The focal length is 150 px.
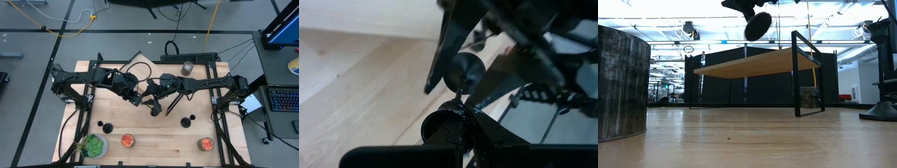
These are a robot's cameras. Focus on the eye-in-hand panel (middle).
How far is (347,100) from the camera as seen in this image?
12.53 inches

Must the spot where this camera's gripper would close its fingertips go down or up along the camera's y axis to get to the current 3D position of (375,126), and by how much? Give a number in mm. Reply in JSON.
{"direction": "down", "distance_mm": 75}

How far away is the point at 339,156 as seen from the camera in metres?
0.311

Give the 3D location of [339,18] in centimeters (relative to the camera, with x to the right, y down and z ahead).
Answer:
(-14.2, -8.6, 19.3)

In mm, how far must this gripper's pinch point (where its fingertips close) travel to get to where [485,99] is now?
29

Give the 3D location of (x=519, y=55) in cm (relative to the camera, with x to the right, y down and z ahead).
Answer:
(6.0, -2.6, 12.9)

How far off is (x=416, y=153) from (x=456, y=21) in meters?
0.093

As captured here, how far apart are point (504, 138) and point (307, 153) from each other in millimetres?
386

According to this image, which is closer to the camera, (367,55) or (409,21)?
(409,21)

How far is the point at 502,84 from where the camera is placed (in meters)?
0.126

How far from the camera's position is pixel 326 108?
0.300 metres

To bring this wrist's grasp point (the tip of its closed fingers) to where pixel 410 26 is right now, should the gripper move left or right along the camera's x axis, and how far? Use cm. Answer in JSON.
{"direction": "left", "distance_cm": 7.2}

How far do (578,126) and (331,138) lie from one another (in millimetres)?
3567

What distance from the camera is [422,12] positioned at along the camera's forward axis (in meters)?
0.247

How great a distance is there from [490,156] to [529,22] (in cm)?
9.7

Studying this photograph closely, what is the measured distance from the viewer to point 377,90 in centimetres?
34.7

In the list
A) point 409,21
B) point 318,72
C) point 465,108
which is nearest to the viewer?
point 465,108

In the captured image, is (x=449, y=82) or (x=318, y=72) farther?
(x=318, y=72)

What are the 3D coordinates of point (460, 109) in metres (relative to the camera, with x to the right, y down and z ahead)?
(0.007, 0.015, 0.093)

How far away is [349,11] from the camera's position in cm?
19.8

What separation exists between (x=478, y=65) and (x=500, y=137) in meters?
0.113

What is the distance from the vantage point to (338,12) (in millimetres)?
192

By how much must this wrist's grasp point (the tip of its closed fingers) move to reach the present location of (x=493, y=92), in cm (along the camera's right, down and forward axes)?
(2.7, -1.3, 1.9)

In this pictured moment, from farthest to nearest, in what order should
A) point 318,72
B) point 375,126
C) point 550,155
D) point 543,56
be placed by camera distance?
point 375,126 > point 318,72 > point 543,56 > point 550,155

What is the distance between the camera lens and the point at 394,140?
0.366m

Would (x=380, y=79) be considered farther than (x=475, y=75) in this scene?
Yes

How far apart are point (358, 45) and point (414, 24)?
6.60 inches
